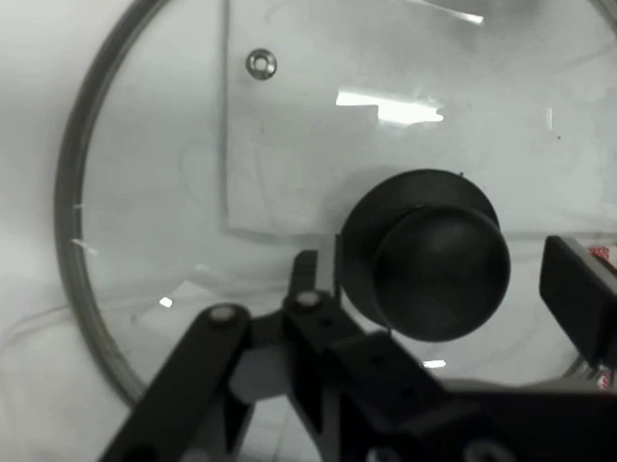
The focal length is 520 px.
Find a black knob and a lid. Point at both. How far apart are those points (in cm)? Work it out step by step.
Black knob: pixel (441, 264), depth ≈ 16.9 cm
Lid: pixel (311, 71), depth ≈ 20.3 cm
Difference across the image ≈ 8.4 cm
Depth difference = 20.3 − 16.9 = 3.4 cm
Total distance = √(difference across the image² + depth difference²) = √(8.4² + 3.4²) = 9.1 cm
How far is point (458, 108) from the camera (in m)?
0.217
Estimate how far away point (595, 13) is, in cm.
21.9
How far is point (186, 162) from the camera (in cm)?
20.3
